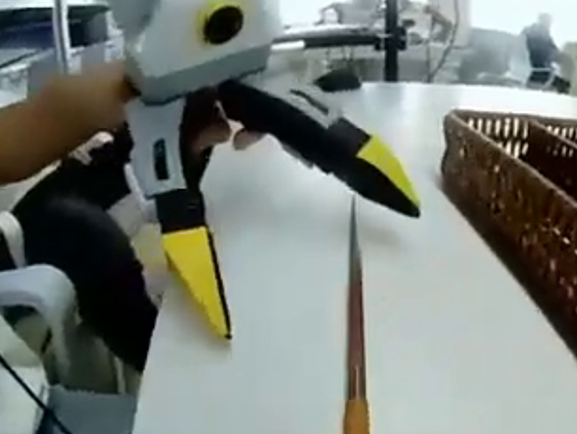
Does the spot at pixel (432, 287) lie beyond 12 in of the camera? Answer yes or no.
no
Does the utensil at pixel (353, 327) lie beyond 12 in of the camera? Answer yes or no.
no
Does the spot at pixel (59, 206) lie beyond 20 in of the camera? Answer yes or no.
yes
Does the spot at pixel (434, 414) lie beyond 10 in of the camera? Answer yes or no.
no
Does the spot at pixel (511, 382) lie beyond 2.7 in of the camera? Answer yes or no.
yes
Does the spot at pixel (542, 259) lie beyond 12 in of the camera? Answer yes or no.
no
